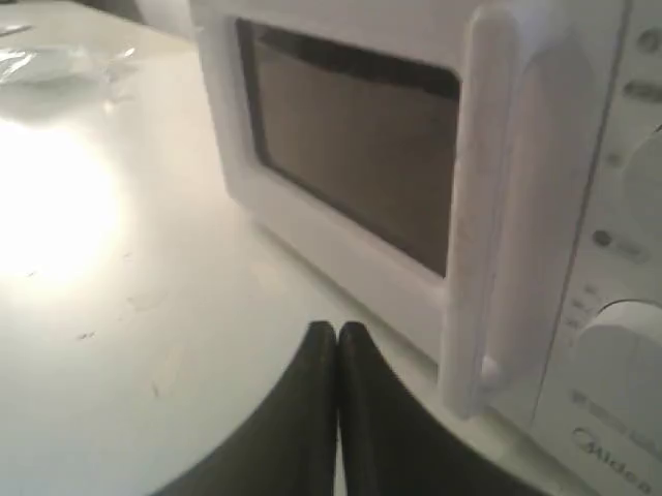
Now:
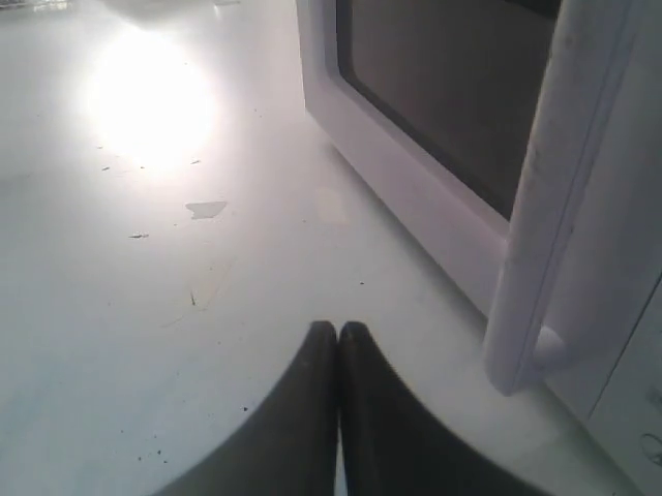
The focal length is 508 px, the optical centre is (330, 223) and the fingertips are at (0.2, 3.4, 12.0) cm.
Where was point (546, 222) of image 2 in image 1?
[477, 274]
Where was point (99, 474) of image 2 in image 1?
out of view
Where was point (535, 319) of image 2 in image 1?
[479, 349]
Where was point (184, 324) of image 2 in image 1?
[153, 414]
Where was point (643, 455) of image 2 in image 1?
[578, 447]
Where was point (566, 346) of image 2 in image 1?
[502, 368]
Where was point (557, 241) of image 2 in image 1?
[486, 286]
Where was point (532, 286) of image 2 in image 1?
[473, 324]
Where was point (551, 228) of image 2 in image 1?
[481, 278]
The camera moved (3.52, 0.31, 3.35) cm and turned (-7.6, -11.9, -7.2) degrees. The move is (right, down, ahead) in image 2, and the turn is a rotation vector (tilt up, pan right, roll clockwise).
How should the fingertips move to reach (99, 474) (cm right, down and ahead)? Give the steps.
Match in image 1: out of view, so can't triangulate
Depth by eye ≈ 22.8 cm
Right of the camera ≈ -10.2 cm
Down from the camera ≈ 11.1 cm
Offset = (right, down, depth) - fingertips = (-10.2, 11.1, 22.8) - (0.2, 3.4, 12.0) = (-10.4, 7.7, 10.8) cm
Between the fingers? no
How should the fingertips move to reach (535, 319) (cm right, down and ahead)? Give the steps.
Match in image 1: (479, 349)
Lens distortion: small
Corrected for the turn = (479, 349) rotated by (7.6, 11.9, 7.2) degrees = (582, 312)
Disparity in x = 582 - 535 = 47 px
Pixels from centre = 582 - 330 = 252 px
Depth = (focal length · move right - pixels from centre · move ahead) / disparity = (508 · 3.52 - 252 · 3.35) / 47 = (1788.16 - 844.2) / 47 = 943.96 / 47 = 20.1 cm
Right of the camera = (x - centre x) · depth / focal length = (535 - 330) · 20.1 / 508 = 8.1 cm
Down from the camera = (y - centre y) · depth / focal length = (319 - 223) · 20.1 / 508 = 3.8 cm
Offset = (right, down, depth) - fingertips = (8.1, 3.8, 20.1) - (0.2, 3.4, 12.0) = (7.9, 0.4, 8.1) cm
Between the fingers? no
